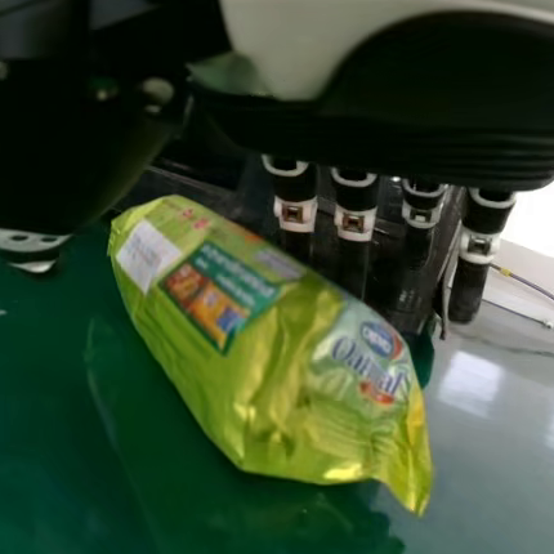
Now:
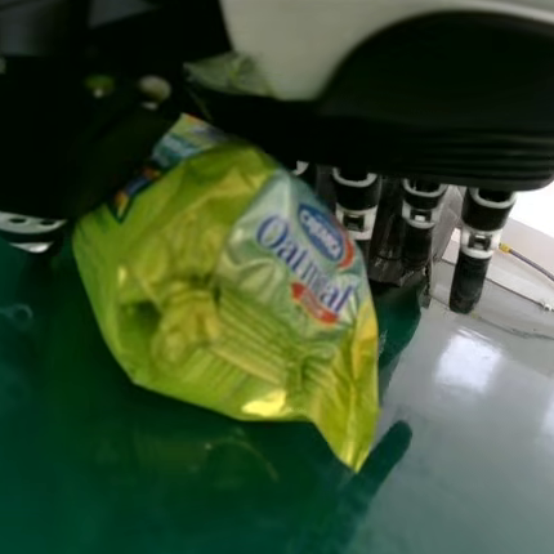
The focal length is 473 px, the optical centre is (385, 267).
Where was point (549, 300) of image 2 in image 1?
[550, 318]
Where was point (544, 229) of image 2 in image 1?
[541, 250]
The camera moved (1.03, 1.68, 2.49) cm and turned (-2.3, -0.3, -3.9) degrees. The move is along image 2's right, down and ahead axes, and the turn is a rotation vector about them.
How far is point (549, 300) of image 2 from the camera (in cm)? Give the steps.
Same point in image 1: (550, 318)
Lens distortion: too large to triangulate
Depth by eye ≈ 61.8 cm
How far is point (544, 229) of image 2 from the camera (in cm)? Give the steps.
Same point in image 1: (541, 250)
Lens distortion: too large to triangulate
Depth by eye ≈ 68.7 cm
